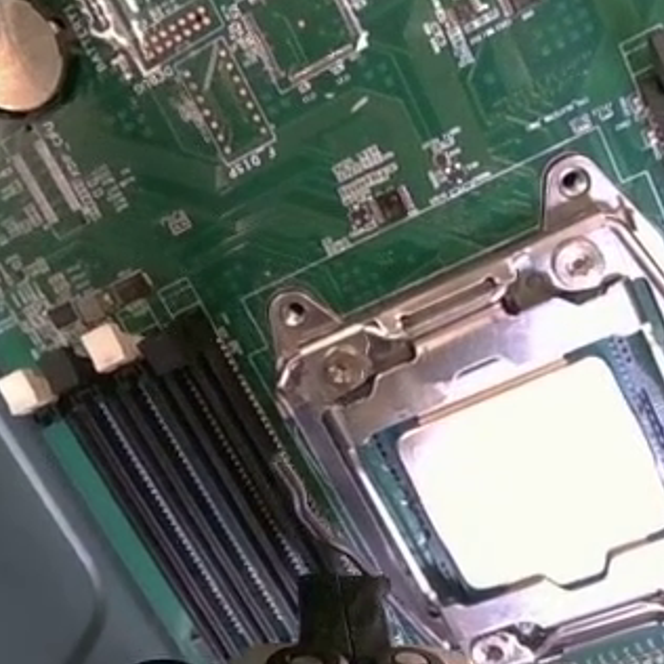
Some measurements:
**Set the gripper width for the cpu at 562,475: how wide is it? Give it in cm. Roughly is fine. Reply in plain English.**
About 4 cm.

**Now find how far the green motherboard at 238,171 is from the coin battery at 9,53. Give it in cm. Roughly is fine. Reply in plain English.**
5 cm

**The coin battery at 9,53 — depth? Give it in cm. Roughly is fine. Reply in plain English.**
15 cm, roughly.

